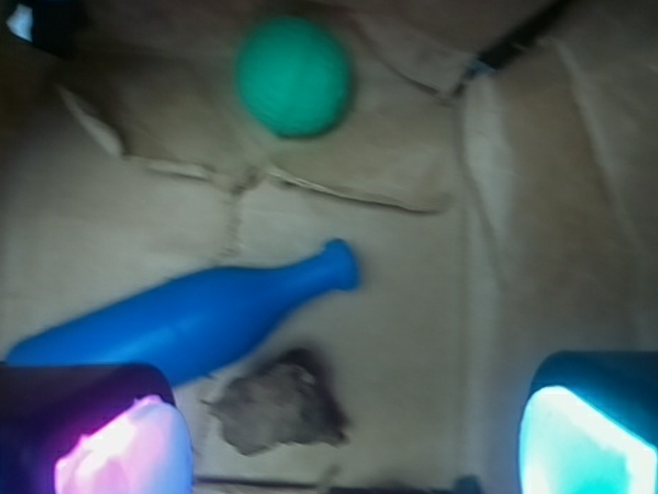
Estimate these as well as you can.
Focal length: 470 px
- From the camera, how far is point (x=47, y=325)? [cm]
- 15.9cm
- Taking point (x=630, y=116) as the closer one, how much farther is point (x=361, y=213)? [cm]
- 5.8cm
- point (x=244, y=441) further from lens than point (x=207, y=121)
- no
